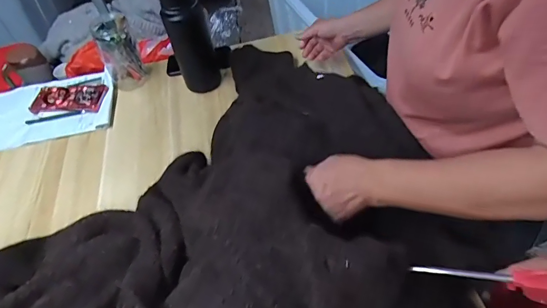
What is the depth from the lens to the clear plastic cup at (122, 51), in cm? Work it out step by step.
Edge pixels: (106, 14), (138, 87)
Physical span across the view ≈ 18.0 cm
Apparent span = √((138 − 106)² + (87 − 14)²) = 80 px
Focal length ≈ 380 px
Distance from the camera = focal length × physical span ÷ apparent span = 380 × 18.0 ÷ 80 = 85.5 cm
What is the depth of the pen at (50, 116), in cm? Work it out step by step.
Edge pixels: (25, 123), (81, 111)
Physical span across the view ≈ 12.8 cm
Apparent span = √((81 − 25)² + (123 − 111)²) = 57 px
Distance from the camera = focal length × physical span ÷ apparent span = 380 × 12.8 ÷ 57 = 85.3 cm
